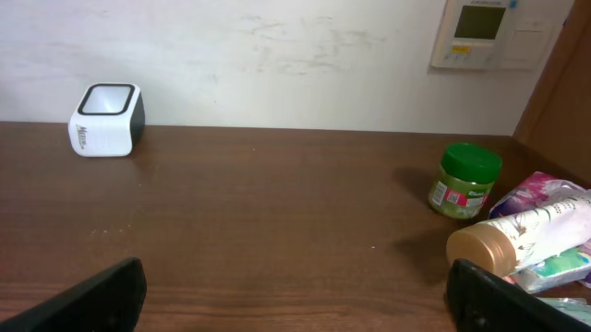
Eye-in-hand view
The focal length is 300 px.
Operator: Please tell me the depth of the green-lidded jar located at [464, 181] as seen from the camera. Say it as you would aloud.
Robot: thirty-six centimetres
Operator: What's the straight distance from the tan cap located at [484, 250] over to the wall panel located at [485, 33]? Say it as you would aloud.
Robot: forty-nine centimetres
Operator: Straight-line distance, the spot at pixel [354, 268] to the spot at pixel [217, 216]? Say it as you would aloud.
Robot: seventeen centimetres
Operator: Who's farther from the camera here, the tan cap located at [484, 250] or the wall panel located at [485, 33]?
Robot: the wall panel
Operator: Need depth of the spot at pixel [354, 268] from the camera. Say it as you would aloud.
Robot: thirty-one centimetres
